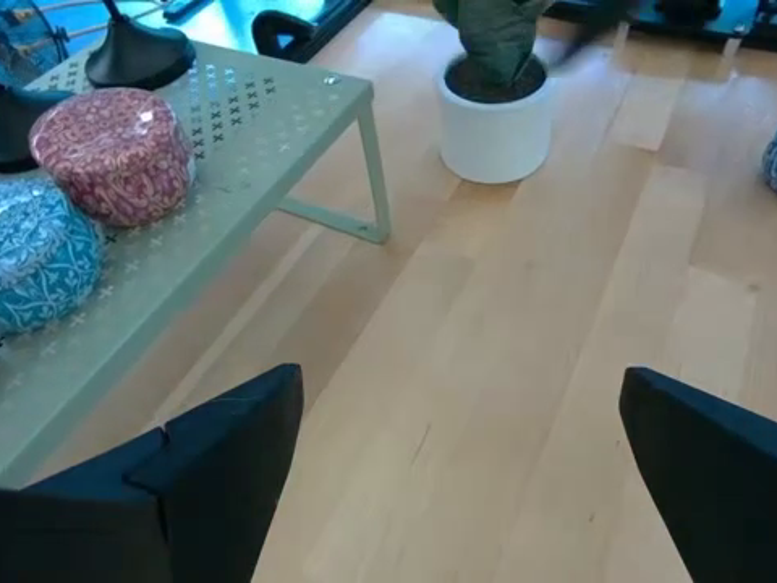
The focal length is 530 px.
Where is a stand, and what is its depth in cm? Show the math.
Location: (144, 55)
Opposite edges: (103, 43), (189, 68)
Apparent size = √((189 - 103)² + (68 - 43)²) = 90 px
Real size ≈ 5.3 cm
Depth = focal length · real size / apparent size = 530 · 5.3 / 90 = 31.2 cm
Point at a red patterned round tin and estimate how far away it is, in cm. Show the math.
Location: (109, 144)
Opposite edges: (76, 98), (164, 214)
Apparent size = √((164 - 76)² + (214 - 98)²) = 146 px
Real size ≈ 6.7 cm
Depth = focal length · real size / apparent size = 530 · 6.7 / 146 = 24.3 cm
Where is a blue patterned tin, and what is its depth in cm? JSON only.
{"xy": [5, 251], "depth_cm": 19.4}
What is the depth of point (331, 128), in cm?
29.1
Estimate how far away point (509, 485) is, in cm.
29.9
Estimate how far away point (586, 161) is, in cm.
45.2
